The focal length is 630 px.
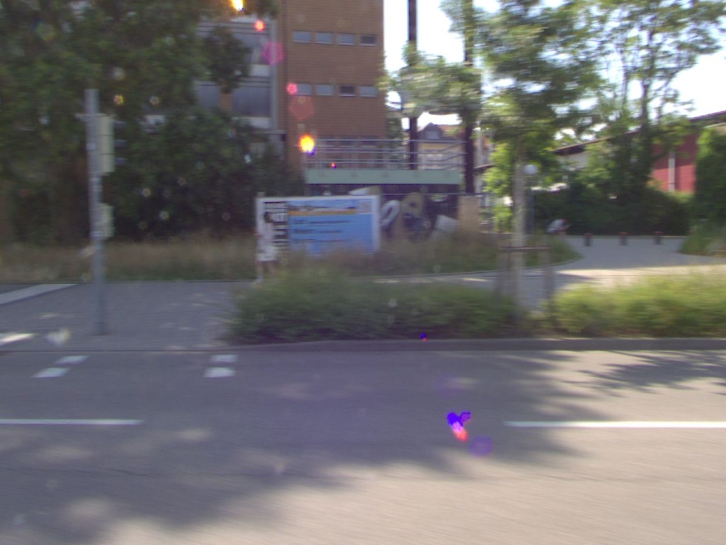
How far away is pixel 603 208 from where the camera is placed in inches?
1565

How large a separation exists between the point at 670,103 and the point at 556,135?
38.5 m

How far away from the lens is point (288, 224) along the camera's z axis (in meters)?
17.7

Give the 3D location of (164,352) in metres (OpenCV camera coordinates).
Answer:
(-2.58, 0.99, 8.23)

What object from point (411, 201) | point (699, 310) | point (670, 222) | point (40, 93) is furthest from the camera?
point (670, 222)

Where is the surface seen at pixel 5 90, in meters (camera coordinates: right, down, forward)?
(-8.87, -4.35, 15.48)

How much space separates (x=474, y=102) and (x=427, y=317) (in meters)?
2.87

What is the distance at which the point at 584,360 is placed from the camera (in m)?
7.36

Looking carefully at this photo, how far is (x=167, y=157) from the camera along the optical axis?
18.7 metres

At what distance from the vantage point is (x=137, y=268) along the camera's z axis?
16.1 m

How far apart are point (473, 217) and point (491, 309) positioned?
11.2 meters

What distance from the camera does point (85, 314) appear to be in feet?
36.2

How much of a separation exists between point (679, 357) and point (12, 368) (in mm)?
7825

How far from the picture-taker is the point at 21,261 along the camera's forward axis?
1727 centimetres

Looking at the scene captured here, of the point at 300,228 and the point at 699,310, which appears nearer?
the point at 699,310

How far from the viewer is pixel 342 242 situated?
17608 millimetres

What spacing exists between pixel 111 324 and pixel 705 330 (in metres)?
8.86

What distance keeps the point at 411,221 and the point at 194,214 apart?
32.8 feet

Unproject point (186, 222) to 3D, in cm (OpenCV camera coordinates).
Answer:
(-688, -188, 2438)

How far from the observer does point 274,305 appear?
8.38m

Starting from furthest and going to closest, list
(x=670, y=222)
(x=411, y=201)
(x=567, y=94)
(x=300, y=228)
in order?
(x=670, y=222), (x=411, y=201), (x=300, y=228), (x=567, y=94)

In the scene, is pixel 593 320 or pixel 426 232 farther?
pixel 426 232
